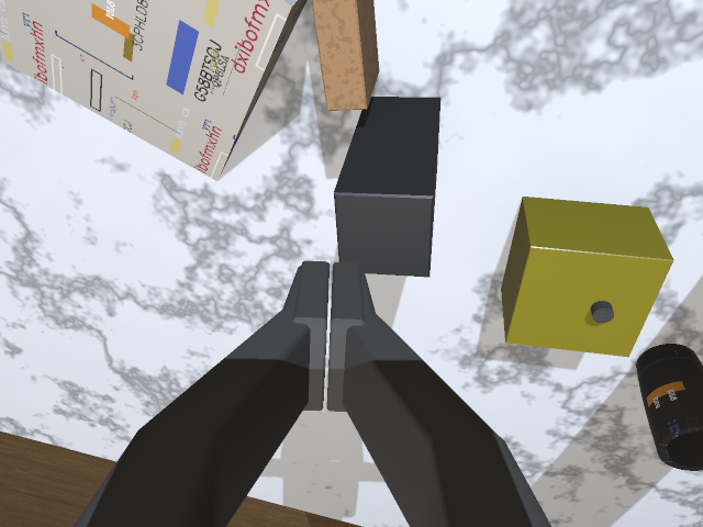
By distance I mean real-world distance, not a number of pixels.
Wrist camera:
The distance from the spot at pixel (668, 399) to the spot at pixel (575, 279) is 12 cm.
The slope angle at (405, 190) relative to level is 88 degrees.
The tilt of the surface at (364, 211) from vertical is 90 degrees.
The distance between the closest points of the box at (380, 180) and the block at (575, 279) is 5 cm.
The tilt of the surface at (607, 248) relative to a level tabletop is 89 degrees.
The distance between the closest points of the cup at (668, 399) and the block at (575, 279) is 5 cm.
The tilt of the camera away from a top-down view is 39 degrees.
